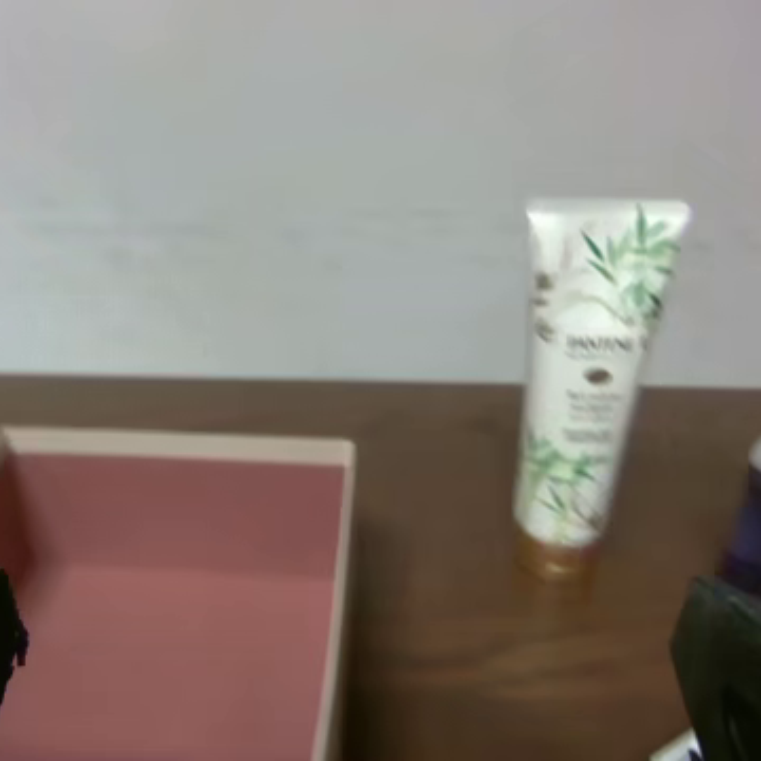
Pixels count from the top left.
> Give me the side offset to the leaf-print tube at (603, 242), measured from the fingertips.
right: 12.5 centimeters
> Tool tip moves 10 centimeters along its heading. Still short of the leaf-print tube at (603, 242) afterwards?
yes
